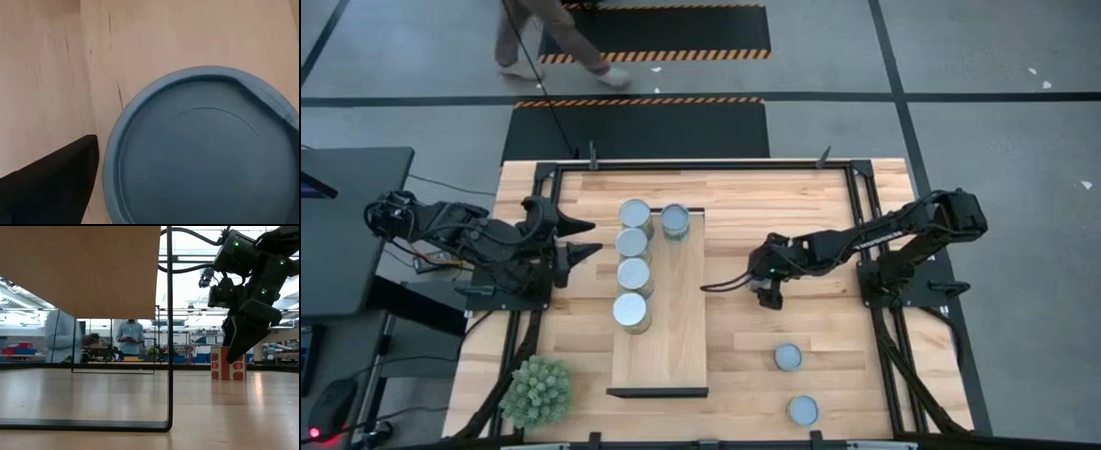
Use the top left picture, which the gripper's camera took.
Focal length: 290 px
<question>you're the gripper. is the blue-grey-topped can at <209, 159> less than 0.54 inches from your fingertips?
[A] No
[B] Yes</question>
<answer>A</answer>
